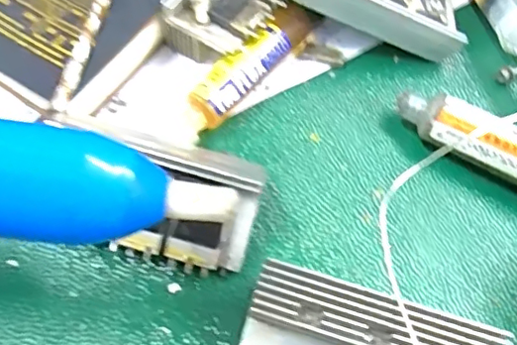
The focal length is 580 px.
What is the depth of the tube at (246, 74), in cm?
21.9
